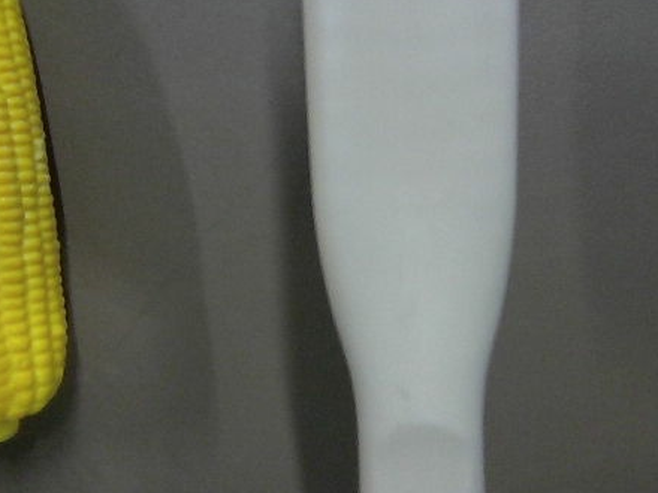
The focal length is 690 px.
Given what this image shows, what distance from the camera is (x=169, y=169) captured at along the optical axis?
242 mm

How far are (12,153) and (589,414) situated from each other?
211 mm

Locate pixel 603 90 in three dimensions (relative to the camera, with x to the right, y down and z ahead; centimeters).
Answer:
(9.3, -5.3, 23.0)

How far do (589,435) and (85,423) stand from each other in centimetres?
18.3

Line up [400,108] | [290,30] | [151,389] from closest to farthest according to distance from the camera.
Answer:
[400,108] < [290,30] < [151,389]

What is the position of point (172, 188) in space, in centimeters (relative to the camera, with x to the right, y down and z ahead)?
(-5.5, -2.0, 24.3)

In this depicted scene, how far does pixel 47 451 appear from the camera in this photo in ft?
0.864

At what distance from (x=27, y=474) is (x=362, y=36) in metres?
0.228

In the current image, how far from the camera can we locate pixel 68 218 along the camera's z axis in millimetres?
247

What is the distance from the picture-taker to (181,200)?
24.4cm

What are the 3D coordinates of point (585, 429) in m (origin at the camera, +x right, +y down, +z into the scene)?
(0.093, 0.066, 0.251)

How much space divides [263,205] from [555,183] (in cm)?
10.2

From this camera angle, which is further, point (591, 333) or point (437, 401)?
point (591, 333)

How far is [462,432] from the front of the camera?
0.120 metres

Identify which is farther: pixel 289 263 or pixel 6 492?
pixel 6 492

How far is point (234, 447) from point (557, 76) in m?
0.175

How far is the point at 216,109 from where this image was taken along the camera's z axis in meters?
0.238

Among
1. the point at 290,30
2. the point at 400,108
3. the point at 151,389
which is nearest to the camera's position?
the point at 400,108

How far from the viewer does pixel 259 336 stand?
0.251 m

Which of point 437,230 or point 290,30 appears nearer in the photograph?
point 437,230

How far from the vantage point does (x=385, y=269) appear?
0.380 feet

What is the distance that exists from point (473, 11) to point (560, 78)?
13.5cm

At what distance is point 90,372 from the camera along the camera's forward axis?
0.257 meters
